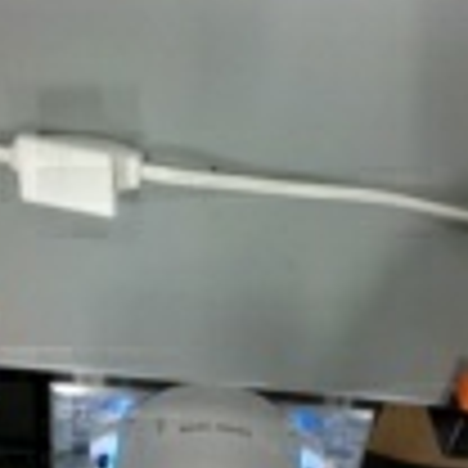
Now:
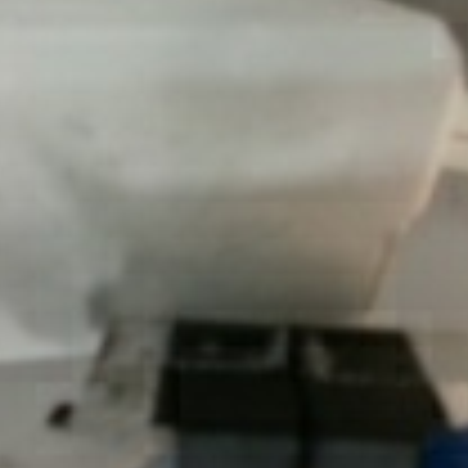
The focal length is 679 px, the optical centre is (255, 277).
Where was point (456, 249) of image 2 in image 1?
[158, 200]
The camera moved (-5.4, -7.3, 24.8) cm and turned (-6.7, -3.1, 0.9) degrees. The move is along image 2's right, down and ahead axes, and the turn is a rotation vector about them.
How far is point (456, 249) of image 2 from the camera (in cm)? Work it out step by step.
In image 1: (158, 200)
Lens distortion: small
Without the rotation = (158, 200) rotated by (6.7, 3.1, -0.9) degrees = (192, 120)
Shift in x = 192 - 456 = -264 px
Pixels from centre = 192 - 255 = -63 px
Depth = (focal length * move right - pixels from centre * move ahead) / shift = (679 * (-5.4) - (-63) * 24.8) / (-264) = (-3666.6 - (-1562.4)) / (-264) = -2104.2 / (-264) = 8.0 cm
